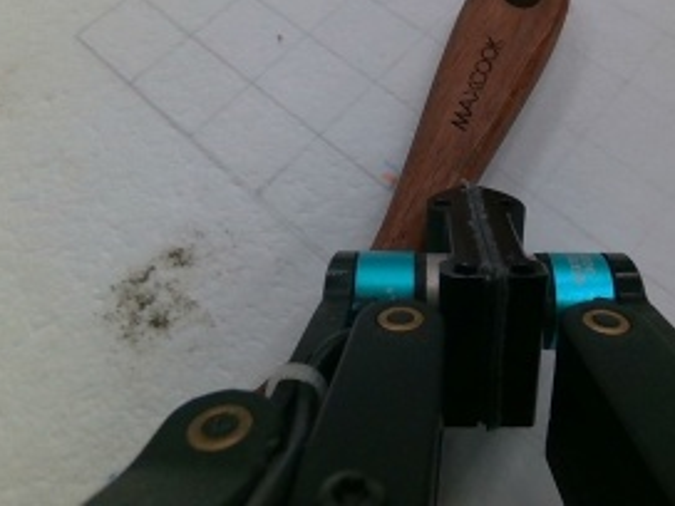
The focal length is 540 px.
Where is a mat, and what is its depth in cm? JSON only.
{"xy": [157, 284], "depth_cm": 11.4}
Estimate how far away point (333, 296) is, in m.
0.080
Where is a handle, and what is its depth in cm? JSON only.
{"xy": [475, 97], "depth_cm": 10.2}
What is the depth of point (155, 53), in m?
0.139
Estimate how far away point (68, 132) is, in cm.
13.0
